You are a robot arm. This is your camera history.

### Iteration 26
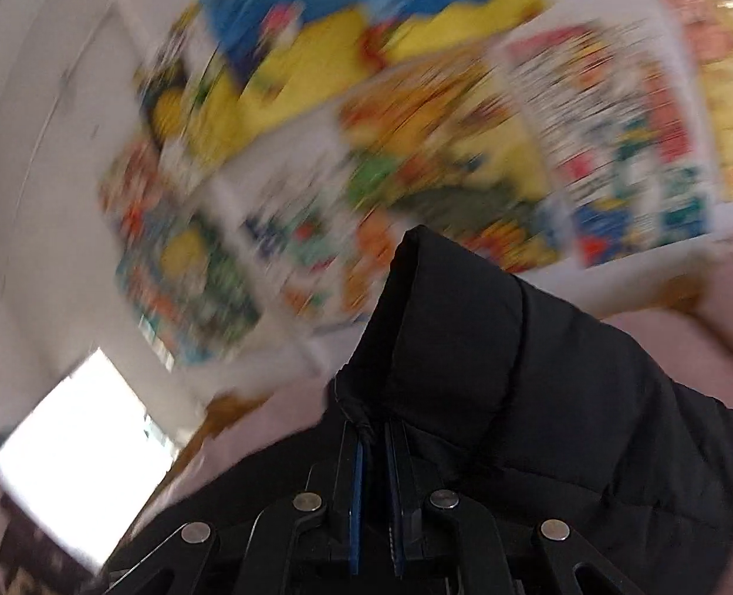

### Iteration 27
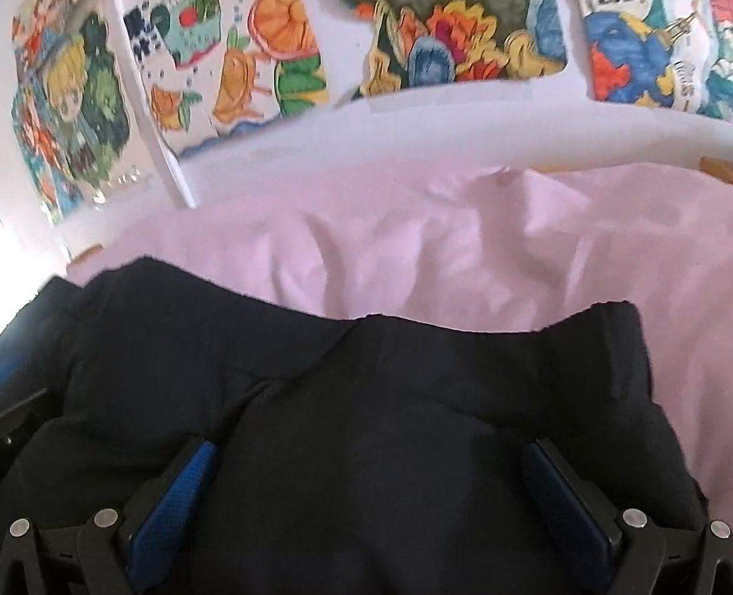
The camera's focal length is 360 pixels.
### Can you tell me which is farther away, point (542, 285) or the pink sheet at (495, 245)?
The pink sheet at (495, 245)

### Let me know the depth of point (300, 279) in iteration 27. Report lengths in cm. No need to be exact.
27 centimetres

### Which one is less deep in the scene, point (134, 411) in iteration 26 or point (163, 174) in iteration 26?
Point (163, 174) in iteration 26

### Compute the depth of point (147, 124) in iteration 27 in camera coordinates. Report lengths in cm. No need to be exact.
42 centimetres

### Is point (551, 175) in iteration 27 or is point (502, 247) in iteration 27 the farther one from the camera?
Point (551, 175) in iteration 27

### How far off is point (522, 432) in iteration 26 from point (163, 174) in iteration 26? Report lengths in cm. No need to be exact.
77 centimetres

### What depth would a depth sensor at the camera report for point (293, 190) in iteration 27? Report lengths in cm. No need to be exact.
36 centimetres

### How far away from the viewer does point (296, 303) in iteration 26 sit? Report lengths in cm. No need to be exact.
70 centimetres

